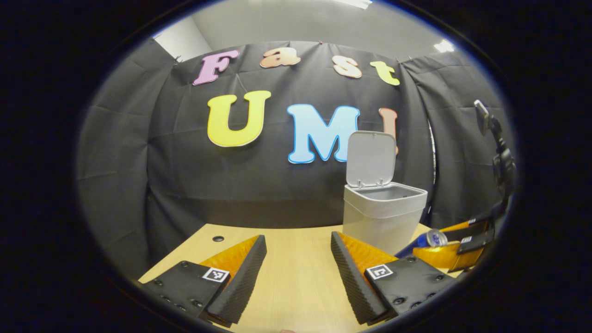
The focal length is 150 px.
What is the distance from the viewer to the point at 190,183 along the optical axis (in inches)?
27.74

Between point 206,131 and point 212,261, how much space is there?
32.45 inches

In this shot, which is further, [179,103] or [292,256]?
[179,103]

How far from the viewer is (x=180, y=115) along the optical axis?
0.66 meters

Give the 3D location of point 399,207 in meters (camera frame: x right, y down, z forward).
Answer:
(0.261, 0.102, 0.291)

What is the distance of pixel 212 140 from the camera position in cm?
69.7

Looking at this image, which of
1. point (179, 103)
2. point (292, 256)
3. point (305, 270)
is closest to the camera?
point (305, 270)

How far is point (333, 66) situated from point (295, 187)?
36.45 inches

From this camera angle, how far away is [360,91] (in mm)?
764

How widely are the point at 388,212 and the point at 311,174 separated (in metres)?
0.50

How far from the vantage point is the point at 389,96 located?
0.79m

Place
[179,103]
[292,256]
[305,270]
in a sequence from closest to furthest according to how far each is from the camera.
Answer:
[305,270], [292,256], [179,103]

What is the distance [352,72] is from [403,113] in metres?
0.51

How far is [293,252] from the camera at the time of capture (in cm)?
52.5

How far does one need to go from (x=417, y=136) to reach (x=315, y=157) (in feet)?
2.95

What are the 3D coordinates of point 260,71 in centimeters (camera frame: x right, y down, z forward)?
(-21.4, -69.6, 69.5)

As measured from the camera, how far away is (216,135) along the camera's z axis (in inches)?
27.48

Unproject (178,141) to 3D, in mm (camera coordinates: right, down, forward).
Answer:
(-705, -206, 676)

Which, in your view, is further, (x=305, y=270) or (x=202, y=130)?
(x=202, y=130)

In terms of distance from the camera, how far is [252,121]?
28.03 inches

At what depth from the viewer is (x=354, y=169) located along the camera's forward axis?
50.6 cm

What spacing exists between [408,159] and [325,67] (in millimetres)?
933

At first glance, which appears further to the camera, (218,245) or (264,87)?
(264,87)
